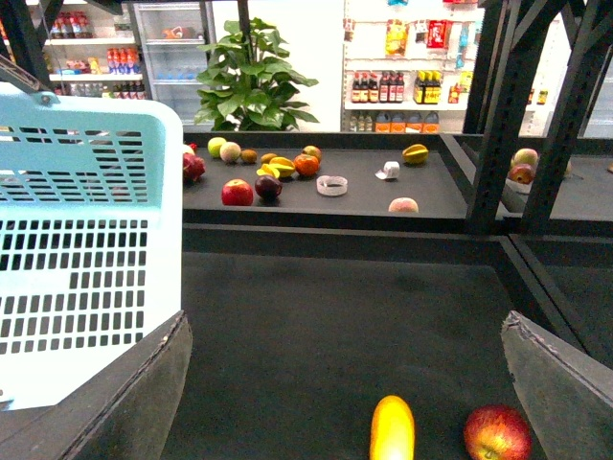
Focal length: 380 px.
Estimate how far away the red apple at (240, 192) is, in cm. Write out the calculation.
Real span ≈ 9.2 cm
Endpoints: (221, 192), (254, 192)
Apparent span = 254 - 221 = 33 px
Distance from the camera = focal length · real span / apparent span = 380 · 9.2 / 33 = 105.9 cm
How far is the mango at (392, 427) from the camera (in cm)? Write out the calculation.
Real span ≈ 5.5 cm
Endpoints: (371, 427), (414, 427)
Apparent span = 414 - 371 = 43 px
Distance from the camera = focal length · real span / apparent span = 380 · 5.5 / 43 = 48.6 cm
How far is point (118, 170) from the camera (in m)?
0.428
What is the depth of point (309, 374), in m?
0.623
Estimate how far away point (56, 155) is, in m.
0.399
